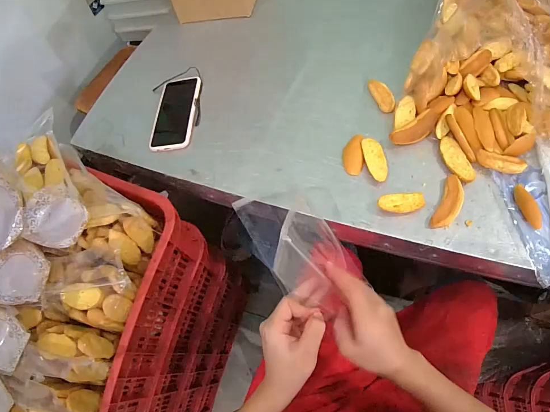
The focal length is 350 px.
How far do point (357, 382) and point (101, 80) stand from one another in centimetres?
111.3

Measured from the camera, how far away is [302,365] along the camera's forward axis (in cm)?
33.6

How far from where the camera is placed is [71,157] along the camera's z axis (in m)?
0.58

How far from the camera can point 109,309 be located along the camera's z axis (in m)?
0.46

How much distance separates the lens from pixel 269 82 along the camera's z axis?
66.5 centimetres

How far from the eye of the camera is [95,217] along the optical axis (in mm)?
479

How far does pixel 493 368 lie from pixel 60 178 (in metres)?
1.14

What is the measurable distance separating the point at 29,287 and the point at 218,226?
59.8 centimetres

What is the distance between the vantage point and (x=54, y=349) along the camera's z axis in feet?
1.40

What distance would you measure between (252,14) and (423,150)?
544mm

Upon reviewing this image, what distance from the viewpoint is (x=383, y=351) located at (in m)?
0.33

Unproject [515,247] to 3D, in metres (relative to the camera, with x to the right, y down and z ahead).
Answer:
(0.366, 0.071, 0.441)

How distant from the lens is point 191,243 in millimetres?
660

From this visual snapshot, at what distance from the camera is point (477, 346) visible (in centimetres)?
48.1

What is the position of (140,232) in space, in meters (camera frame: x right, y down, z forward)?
(-0.210, 0.042, 0.515)

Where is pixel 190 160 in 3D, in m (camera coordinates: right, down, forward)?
(-0.154, -0.080, 0.612)
